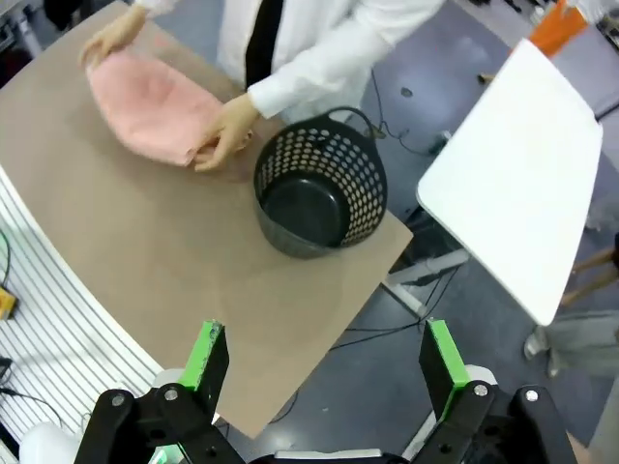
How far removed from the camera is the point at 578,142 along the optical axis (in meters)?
1.127

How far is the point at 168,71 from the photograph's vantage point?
715mm

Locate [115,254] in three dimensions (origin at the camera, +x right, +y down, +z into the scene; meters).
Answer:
(-0.419, 0.037, 0.671)

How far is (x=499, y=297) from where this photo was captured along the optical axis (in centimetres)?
183.9

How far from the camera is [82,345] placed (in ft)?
2.361

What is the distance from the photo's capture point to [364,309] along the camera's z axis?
1.684 meters

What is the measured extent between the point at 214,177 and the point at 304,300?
1.104ft

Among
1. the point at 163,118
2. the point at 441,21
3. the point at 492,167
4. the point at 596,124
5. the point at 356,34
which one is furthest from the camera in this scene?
the point at 441,21

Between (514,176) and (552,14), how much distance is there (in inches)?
67.04

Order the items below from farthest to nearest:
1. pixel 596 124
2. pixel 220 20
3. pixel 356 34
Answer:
pixel 220 20 → pixel 596 124 → pixel 356 34

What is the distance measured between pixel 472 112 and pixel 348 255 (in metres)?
0.664

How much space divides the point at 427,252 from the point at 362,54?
39.28 inches

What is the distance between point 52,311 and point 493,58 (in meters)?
3.269

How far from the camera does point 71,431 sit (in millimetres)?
649

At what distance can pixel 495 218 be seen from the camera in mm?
905

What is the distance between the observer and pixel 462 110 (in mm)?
2135

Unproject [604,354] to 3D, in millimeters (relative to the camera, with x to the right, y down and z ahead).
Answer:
(1510, 602, 1269)

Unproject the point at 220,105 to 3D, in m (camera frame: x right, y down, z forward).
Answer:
(-0.200, -0.291, 0.718)

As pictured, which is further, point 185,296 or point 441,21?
point 441,21

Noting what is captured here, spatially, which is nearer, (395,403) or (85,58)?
(85,58)

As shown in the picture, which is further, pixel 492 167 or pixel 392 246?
pixel 492 167

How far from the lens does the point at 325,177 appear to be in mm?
775

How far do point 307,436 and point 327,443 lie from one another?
107 millimetres
